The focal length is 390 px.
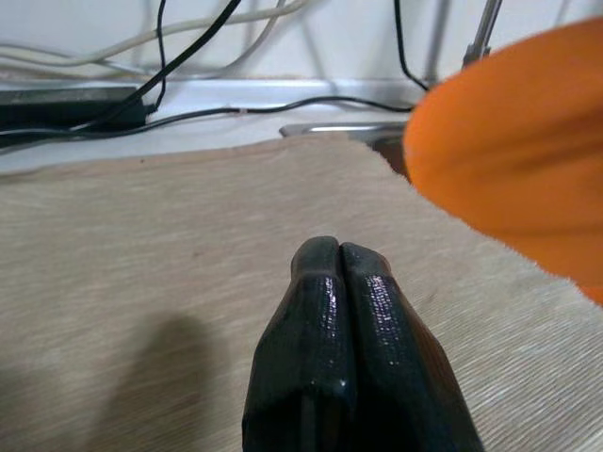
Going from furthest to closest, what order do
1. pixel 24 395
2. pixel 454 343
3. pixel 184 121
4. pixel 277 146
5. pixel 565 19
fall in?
pixel 565 19, pixel 184 121, pixel 277 146, pixel 454 343, pixel 24 395

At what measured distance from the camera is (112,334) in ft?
0.518

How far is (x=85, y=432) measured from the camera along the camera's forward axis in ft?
0.413

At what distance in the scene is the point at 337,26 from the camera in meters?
0.465

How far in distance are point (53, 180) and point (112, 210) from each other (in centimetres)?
5.6

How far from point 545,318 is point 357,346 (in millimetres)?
169

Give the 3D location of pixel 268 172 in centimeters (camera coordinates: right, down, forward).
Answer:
(-3.0, -4.5, 30.7)

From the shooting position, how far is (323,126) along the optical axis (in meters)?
0.431

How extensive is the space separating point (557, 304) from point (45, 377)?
0.233 meters

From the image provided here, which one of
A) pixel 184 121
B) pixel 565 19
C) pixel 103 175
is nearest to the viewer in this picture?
pixel 103 175

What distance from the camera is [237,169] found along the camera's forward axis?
0.310 metres

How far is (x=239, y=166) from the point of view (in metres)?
0.315

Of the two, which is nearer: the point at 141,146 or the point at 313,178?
the point at 313,178

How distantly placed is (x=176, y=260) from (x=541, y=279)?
20.2cm

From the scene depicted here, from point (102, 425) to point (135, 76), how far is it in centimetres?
36.0

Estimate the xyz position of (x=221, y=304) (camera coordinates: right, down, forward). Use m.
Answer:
(-0.039, 0.035, 0.179)

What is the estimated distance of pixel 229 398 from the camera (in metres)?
0.139

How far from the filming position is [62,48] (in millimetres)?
368

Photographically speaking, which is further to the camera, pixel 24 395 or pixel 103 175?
pixel 103 175

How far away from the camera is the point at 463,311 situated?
0.631 feet

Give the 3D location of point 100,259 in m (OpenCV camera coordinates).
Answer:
(-0.107, 0.015, 0.201)

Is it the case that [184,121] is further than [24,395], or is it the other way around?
[184,121]

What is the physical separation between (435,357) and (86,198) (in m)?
0.250
